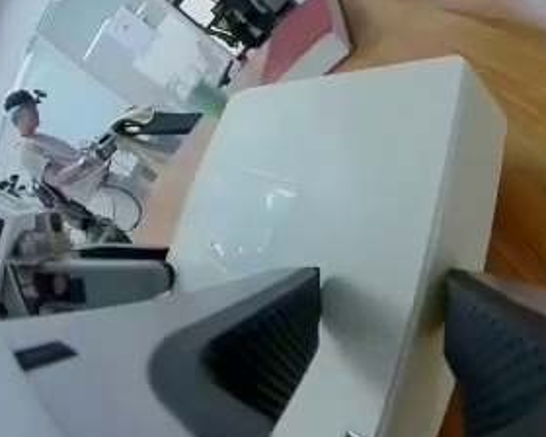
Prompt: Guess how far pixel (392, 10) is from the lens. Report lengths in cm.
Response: 33.3 centimetres

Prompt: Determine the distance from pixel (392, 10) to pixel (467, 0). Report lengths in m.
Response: 0.135 metres

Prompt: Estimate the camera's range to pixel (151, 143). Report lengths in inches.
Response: 73.4 inches

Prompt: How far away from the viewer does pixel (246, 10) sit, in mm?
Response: 2960 millimetres

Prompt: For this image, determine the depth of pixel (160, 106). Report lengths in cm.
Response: 325.3 centimetres

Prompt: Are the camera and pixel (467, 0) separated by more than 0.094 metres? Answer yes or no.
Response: Yes

